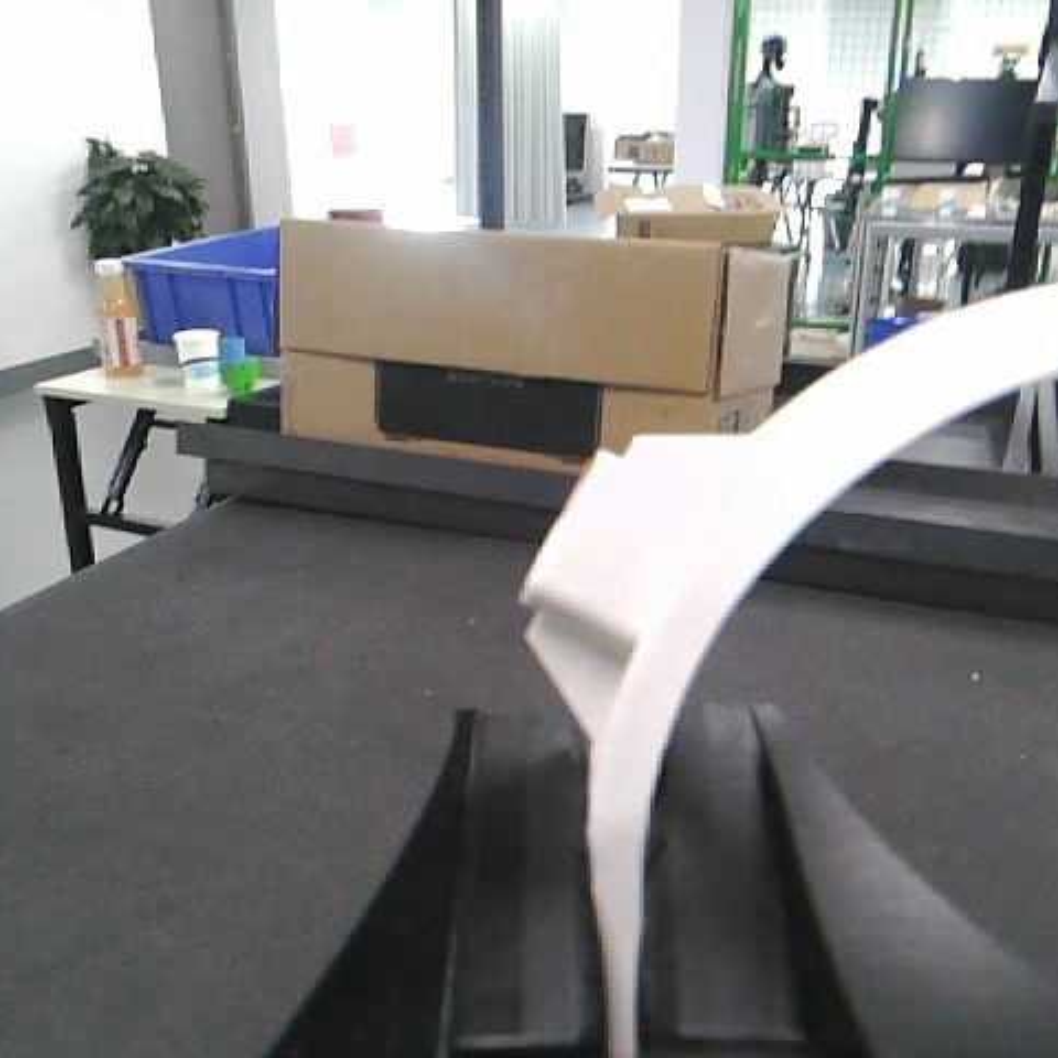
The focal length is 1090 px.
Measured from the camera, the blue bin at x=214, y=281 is one hundred seventy-four centimetres away.
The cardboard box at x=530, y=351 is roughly twenty-one centimetres across.
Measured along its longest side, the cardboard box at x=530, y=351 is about forty-nine centimetres.
